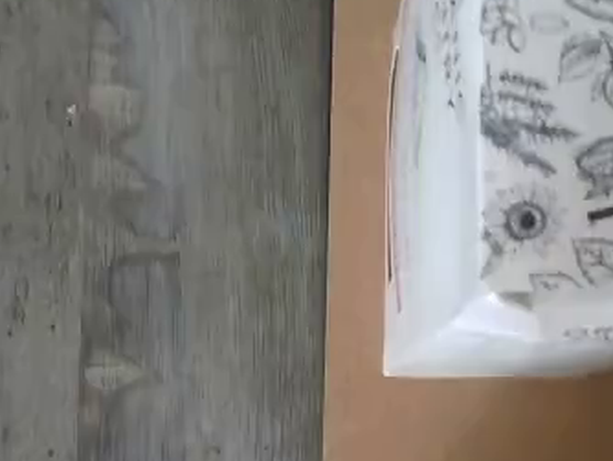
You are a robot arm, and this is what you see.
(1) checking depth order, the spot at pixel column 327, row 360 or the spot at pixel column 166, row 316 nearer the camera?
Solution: spot at pixel column 327, row 360
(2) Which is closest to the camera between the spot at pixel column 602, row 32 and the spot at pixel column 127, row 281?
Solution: spot at pixel column 602, row 32
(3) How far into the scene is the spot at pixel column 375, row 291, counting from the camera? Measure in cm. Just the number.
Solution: 36.8
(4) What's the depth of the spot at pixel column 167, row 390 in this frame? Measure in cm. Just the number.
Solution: 42.9
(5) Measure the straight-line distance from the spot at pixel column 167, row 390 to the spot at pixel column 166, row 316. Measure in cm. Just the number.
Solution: 2.9
